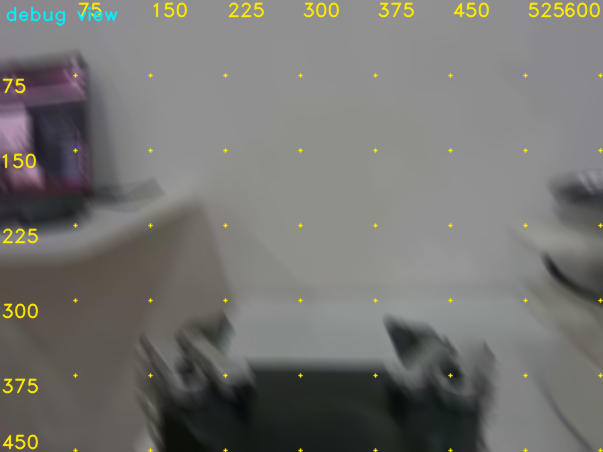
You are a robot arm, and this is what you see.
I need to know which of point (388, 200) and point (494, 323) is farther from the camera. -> Point (388, 200).
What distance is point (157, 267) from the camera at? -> 791 mm.
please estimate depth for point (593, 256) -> 308 mm.
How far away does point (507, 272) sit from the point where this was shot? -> 691 mm.
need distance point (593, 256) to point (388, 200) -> 402 mm.
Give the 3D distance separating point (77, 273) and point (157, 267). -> 179 mm.
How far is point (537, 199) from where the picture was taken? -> 660 mm.
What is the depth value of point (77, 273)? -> 817 mm.
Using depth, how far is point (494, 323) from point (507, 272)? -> 141 mm.
